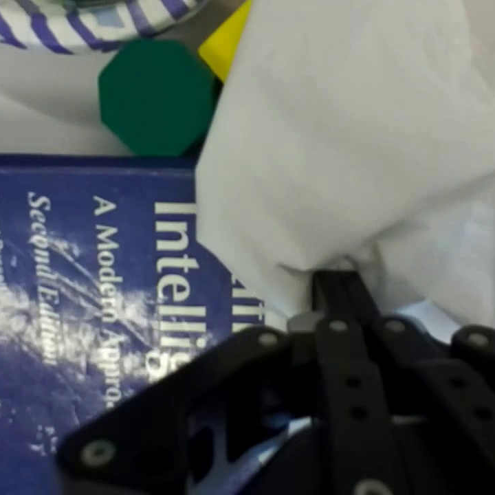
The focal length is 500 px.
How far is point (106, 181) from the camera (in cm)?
17.2
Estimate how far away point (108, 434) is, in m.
0.089
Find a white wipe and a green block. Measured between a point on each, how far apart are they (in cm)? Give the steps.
White wipe: pixel (350, 150), depth ≈ 14.8 cm
Green block: pixel (158, 96), depth ≈ 16.3 cm
Offset across the image ≈ 6.3 cm
Depth offset = 16.3 - 14.8 = 1.5 cm
Distance = √(offset across the image² + depth offset²) = √(6.3² + 1.5²) = 6.5 cm
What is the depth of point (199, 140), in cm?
17.0
